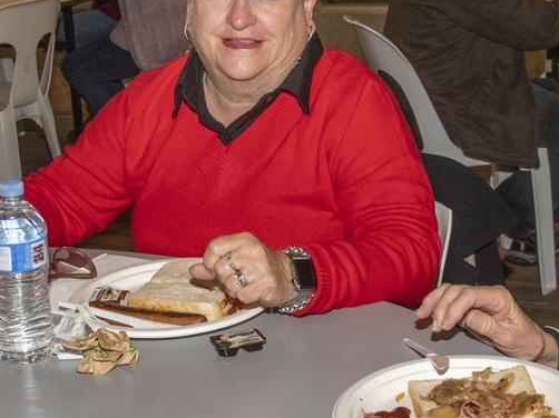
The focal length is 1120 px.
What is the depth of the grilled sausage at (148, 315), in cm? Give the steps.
Endpoints: (88, 304), (207, 321)
Physical size ≈ 16.4 cm
Size in pixels = √((207 - 88)² + (321 - 304)²) = 120 px
Distance = focal length · physical size / size in pixels = 1120 · 16.4 / 120 = 153.1 cm
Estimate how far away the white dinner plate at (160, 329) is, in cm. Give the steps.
Endpoints: (60, 304), (261, 311)
Physical size ≈ 27.7 cm
Size in pixels = √((261 - 60)² + (311 - 304)²) = 201 px
Distance = focal length · physical size / size in pixels = 1120 · 27.7 / 201 = 154.3 cm
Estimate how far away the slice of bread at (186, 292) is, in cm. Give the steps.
Endpoints: (130, 292), (236, 309)
Physical size ≈ 14.9 cm
Size in pixels = √((236 - 130)² + (309 - 292)²) = 107 px
Distance = focal length · physical size / size in pixels = 1120 · 14.9 / 107 = 156.0 cm
